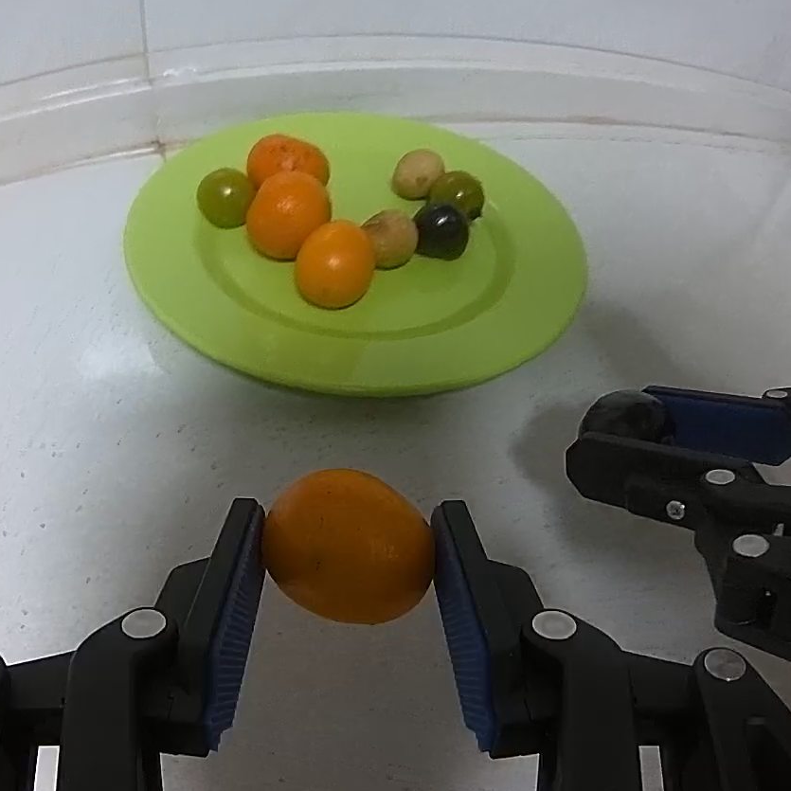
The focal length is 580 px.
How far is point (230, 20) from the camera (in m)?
0.307
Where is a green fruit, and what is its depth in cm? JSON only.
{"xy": [225, 195], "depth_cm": 26.3}
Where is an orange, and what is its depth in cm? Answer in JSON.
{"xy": [349, 545], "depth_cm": 10.4}
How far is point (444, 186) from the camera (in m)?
0.282
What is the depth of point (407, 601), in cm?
10.9
